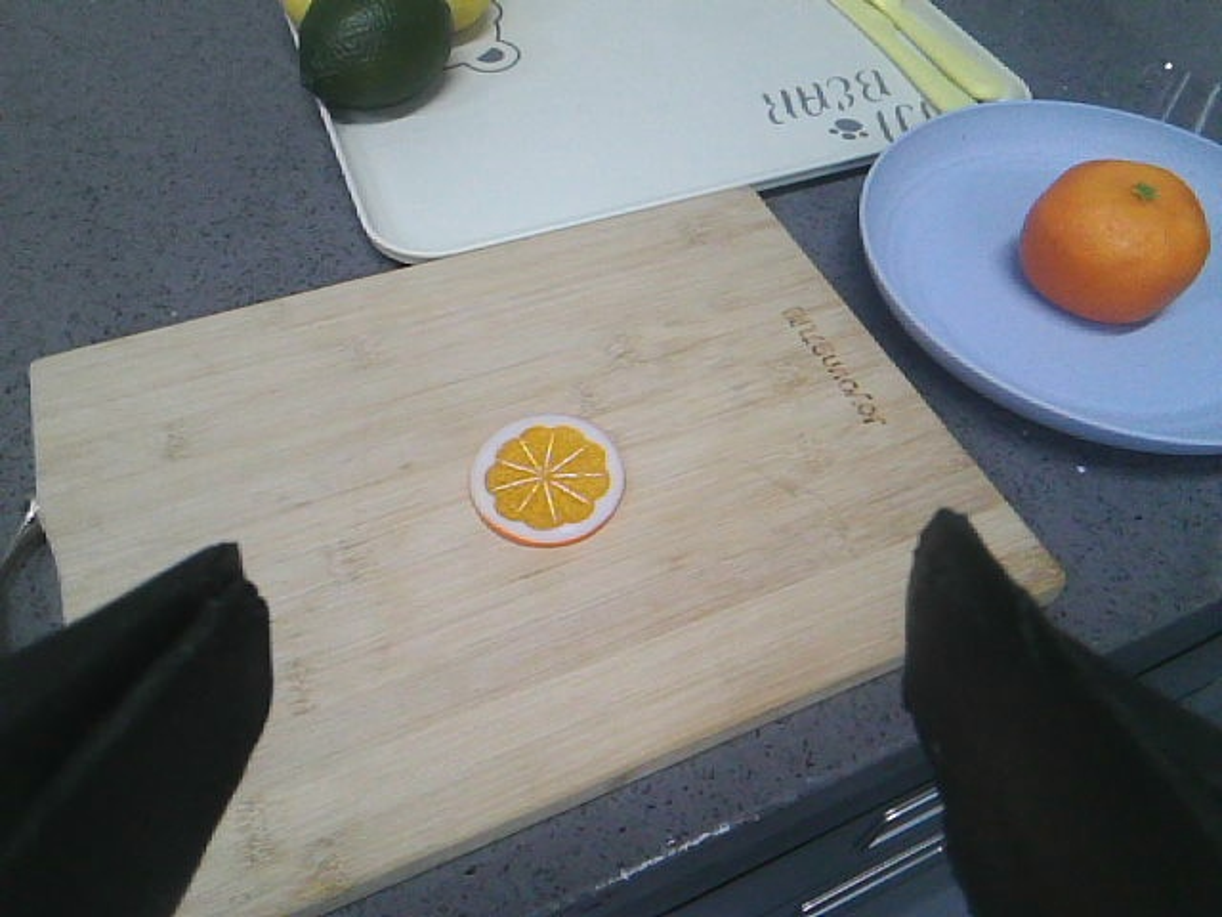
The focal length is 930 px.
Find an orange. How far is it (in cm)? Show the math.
Location: (1114, 243)
Endpoints: (1056, 181), (1173, 298)
Size in pixels = sqrt((1173 - 1056)^2 + (298 - 181)^2) = 165 px
Real size ≈ 6.9 cm
Depth = focal length * real size / size in pixels = 930 * 6.9 / 165 = 38.9 cm
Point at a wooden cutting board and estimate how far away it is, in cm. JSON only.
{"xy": [472, 682], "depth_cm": 30.2}
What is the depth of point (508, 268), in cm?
42.4
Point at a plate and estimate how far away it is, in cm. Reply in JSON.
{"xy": [948, 195], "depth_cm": 47.3}
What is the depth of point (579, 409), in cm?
37.5
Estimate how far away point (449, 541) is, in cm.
33.4
